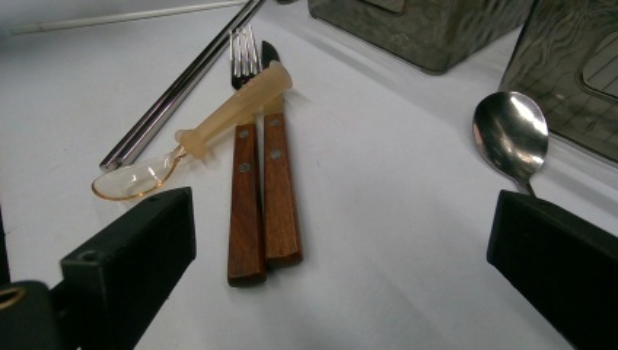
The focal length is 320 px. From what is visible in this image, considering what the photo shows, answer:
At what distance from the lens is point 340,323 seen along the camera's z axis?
4.84 inches

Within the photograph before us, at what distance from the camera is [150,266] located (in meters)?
0.07

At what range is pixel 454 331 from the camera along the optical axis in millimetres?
117

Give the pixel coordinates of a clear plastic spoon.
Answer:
[219, 124]

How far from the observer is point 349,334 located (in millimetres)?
120

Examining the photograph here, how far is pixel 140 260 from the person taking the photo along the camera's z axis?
0.209 ft

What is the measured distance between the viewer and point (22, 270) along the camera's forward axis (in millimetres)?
153

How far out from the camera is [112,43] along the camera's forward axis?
303 mm

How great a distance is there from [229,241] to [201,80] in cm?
15.1

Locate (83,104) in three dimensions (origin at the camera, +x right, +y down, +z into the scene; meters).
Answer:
(-0.172, -0.054, 0.241)

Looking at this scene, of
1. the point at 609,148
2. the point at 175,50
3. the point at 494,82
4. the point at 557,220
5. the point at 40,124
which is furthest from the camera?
the point at 175,50

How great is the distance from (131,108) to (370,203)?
0.609 ft

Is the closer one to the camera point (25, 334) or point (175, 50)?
point (25, 334)

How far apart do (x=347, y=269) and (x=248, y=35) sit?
0.23 metres

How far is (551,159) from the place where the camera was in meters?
0.16

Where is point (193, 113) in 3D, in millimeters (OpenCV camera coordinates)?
(-80, -43, 218)

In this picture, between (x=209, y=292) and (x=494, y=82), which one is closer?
(x=209, y=292)

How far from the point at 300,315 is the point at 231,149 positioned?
10.6cm
